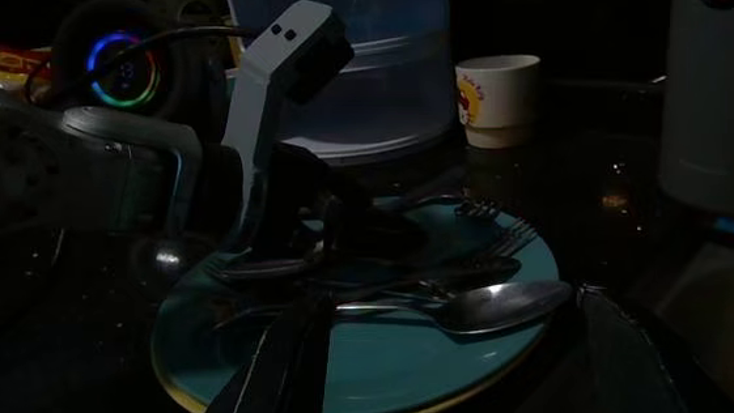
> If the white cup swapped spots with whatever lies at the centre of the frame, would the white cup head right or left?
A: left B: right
A: left
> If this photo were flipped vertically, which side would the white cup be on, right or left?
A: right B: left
A: right
